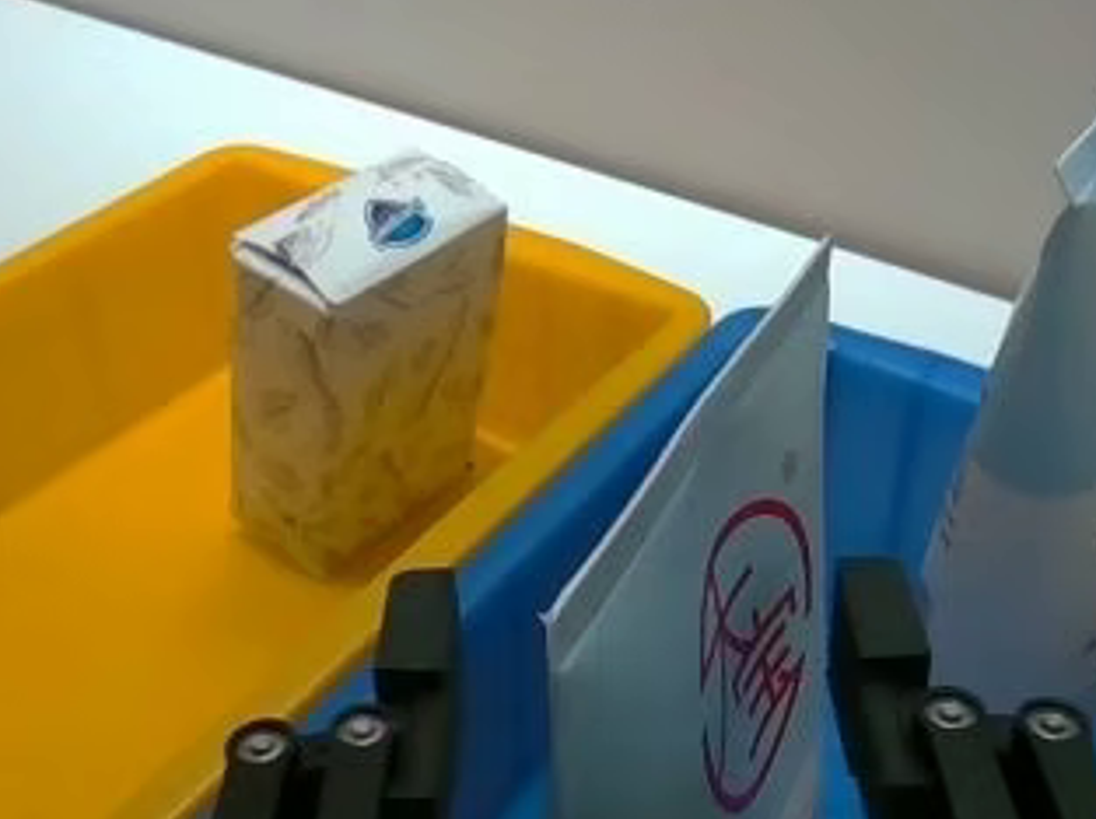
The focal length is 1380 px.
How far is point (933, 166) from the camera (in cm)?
45.2
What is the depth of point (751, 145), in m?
0.49
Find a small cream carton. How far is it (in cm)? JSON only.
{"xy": [365, 285], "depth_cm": 29.1}
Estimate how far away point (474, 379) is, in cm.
34.8
